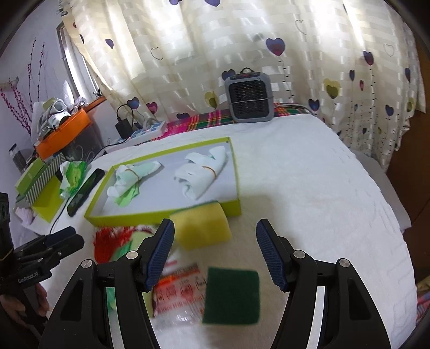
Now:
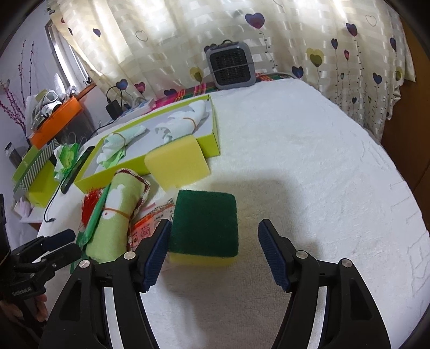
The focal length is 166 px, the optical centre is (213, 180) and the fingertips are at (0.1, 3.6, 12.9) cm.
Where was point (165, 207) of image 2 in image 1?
[190, 271]
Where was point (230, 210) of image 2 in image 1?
[254, 287]
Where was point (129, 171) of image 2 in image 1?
[151, 231]
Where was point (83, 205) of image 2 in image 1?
[94, 240]
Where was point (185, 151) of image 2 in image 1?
[210, 221]
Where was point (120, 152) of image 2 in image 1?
[133, 189]
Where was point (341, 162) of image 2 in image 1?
[353, 228]
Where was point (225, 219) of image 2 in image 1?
[249, 295]
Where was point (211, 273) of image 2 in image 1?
[233, 329]
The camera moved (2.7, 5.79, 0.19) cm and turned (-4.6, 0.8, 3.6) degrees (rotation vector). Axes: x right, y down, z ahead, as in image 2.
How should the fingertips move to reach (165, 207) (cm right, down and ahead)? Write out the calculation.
Same point in image 1: (190, 271)
Lens distortion: too large to triangulate
Estimated depth ~ 15.9 cm
Right of the camera ~ -4.8 cm
Down from the camera ~ 2.7 cm
From the fingertips = (right, down, depth) - fingertips = (-4.8, 2.7, 15.9) - (0.1, 3.6, 12.9) = (-4.9, -0.9, 3.0) cm
Between the fingers? no
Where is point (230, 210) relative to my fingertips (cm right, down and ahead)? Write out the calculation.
Same point in image 1: (254, 287)
Lens distortion: too large to triangulate
Estimated depth ~ 12.3 cm
Right of the camera = (x - centre x) * depth / focal length = (230 - 213) * 12.3 / 166 = 1.3 cm
Down from the camera = (y - centre y) * depth / focal length = (210 - 180) * 12.3 / 166 = 2.2 cm
From the fingertips = (right, down, depth) - fingertips = (1.3, 2.2, 12.3) - (0.1, 3.6, 12.9) = (1.2, -1.4, -0.6) cm
Between the fingers? maybe
